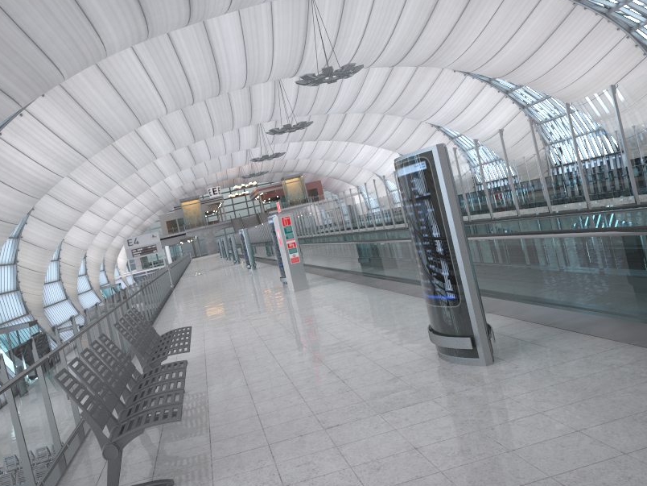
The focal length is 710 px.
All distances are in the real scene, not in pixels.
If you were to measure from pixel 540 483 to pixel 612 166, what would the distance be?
5.49 metres

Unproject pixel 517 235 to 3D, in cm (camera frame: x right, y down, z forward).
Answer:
(198, -8, 731)

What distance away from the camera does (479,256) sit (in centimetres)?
853

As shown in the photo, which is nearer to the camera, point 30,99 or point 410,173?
point 410,173

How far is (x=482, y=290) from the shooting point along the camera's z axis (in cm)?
868

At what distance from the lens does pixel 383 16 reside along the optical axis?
145 ft

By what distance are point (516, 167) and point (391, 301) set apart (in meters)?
2.78

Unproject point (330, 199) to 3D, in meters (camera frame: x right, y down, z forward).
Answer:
(0.23, -1.49, 24.42)

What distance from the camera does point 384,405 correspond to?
5476 millimetres

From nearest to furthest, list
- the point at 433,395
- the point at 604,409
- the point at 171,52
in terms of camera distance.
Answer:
the point at 604,409 → the point at 433,395 → the point at 171,52

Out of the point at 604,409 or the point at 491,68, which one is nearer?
the point at 604,409

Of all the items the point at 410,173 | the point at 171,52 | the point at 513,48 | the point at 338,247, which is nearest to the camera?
the point at 410,173

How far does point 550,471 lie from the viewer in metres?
3.63

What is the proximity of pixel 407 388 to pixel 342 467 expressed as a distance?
5.20ft

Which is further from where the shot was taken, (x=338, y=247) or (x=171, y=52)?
(x=171, y=52)

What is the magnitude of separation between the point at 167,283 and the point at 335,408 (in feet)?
78.8

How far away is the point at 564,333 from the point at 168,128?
189ft

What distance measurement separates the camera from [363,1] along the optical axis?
140ft

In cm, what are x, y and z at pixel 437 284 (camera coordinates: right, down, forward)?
(99, 36, 625)

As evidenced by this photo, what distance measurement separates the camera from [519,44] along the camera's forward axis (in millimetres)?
47901

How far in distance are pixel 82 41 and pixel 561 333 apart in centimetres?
2558

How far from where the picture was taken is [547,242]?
679cm

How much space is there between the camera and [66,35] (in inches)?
1046
